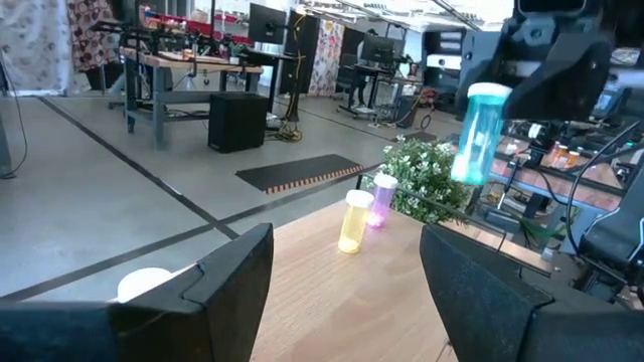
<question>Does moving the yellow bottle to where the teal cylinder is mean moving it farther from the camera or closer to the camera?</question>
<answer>closer</answer>
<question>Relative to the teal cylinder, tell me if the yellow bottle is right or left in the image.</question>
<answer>left</answer>
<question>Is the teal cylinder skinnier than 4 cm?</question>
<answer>yes</answer>
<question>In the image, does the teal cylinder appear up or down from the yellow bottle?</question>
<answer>up</answer>
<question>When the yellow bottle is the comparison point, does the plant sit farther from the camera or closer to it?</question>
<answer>farther</answer>
